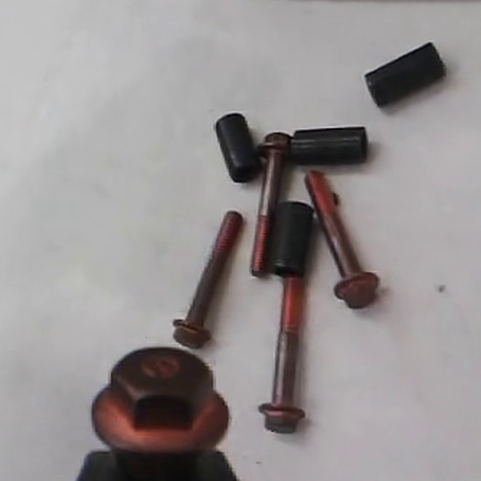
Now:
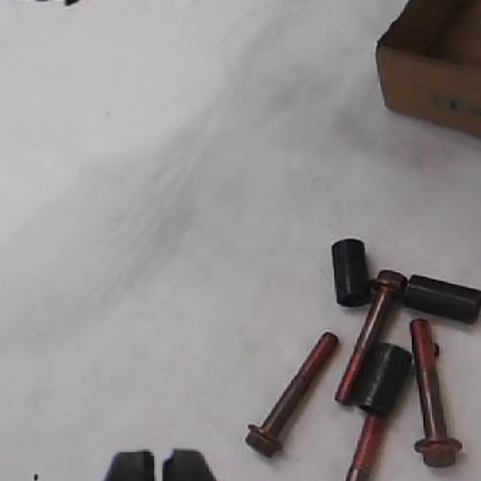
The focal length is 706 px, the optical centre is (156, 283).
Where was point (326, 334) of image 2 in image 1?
[228, 214]
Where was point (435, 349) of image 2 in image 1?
[334, 197]
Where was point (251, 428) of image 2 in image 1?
[176, 323]
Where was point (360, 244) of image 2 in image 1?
[239, 116]
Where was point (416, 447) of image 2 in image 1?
[336, 292]
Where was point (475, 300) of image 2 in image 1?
[360, 136]
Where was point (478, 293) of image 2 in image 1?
[361, 129]
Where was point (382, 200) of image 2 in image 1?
[253, 72]
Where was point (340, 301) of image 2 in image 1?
[234, 178]
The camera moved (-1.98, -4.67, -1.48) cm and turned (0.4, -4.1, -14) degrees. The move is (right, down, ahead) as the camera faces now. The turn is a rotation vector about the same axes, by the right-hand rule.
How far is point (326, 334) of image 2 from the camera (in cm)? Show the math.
Same point in image 1: (228, 214)
Lens distortion: small
Corrected for the turn = (228, 214) rotated by (-0.4, 4.1, 14) degrees = (293, 244)
Disparity in y = 244 - 334 = -90 px
Pixels from centre = 244 - 283 = -39 px
Depth = (focal length * move down - pixels from centre * move ahead) / disparity = (706 * (-4.67) - (-39) * (-1.48)) / (-90) = (-3297.02 - 57.72) / (-90) = -3354.74 / (-90) = 37.3 cm
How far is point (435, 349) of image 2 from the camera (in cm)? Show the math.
Same point in image 1: (334, 197)
Lens distortion: small
Corrected for the turn = (334, 197) rotated by (-0.4, 4.1, 14) degrees = (404, 253)
Disparity in y = 253 - 349 = -96 px
Pixels from centre = 253 - 283 = -30 px
Depth = (focal length * move down - pixels from centre * move ahead) / disparity = (706 * (-4.67) - (-30) * (-1.48)) / (-96) = (-3297.02 - 44.4) / (-96) = -3341.42 / (-96) = 34.8 cm
